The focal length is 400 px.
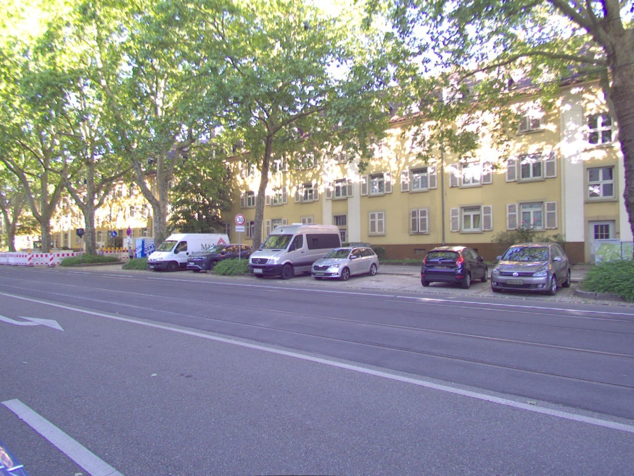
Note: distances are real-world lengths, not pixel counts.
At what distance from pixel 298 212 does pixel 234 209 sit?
835 centimetres

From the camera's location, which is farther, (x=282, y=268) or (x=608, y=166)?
(x=608, y=166)

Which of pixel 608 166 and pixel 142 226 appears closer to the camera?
pixel 608 166

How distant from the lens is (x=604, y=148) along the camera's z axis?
2239 cm

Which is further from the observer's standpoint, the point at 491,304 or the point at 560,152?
the point at 560,152

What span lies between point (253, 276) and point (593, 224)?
62.4ft

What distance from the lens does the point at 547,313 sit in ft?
27.8

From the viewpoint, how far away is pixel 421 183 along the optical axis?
2878cm

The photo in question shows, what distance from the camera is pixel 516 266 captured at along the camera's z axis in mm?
12617

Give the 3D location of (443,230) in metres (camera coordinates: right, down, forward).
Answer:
(8.61, -0.48, 27.55)

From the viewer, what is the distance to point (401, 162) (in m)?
29.4

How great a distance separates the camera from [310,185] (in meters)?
34.4

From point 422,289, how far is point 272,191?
24437 millimetres

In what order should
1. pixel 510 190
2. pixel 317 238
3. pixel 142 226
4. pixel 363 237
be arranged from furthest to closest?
pixel 142 226 > pixel 363 237 > pixel 510 190 > pixel 317 238

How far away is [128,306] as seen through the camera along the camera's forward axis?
9.66m

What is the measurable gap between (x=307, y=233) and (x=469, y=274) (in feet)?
26.8

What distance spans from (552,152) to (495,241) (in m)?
5.94

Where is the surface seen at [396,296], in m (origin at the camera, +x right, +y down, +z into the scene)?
(2.33, 1.68, 11.81)

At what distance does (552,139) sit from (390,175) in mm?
10204

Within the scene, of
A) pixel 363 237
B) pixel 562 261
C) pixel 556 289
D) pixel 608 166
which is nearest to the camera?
pixel 556 289

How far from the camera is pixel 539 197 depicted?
24.2 meters

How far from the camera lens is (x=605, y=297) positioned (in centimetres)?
1143

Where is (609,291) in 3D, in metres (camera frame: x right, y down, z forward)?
(8.18, 1.45, 11.53)
